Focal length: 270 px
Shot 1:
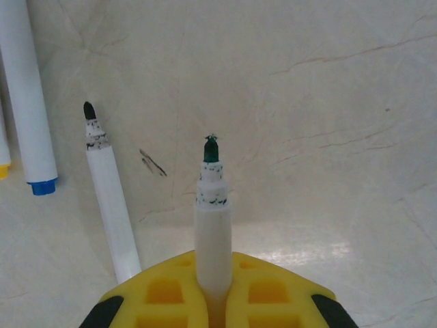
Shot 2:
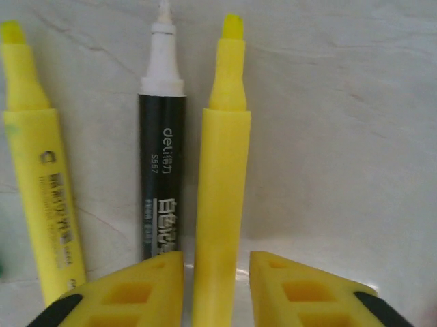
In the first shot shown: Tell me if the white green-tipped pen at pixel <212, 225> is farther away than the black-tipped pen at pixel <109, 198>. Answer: No.
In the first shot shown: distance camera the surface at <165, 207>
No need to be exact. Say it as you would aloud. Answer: One hundred seven millimetres.
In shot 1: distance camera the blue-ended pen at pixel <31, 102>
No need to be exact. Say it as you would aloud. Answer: Ninety-four millimetres.
